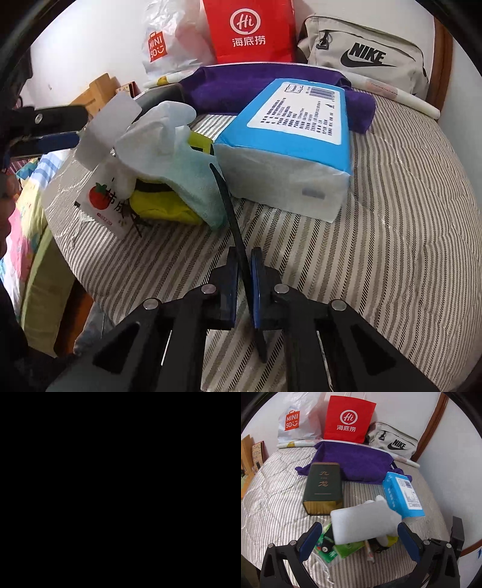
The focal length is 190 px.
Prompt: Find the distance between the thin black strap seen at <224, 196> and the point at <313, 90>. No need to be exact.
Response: approximately 0.14 meters

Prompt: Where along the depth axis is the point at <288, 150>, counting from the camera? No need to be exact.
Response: approximately 0.10 meters

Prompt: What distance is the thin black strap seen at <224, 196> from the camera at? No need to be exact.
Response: approximately 0.13 meters

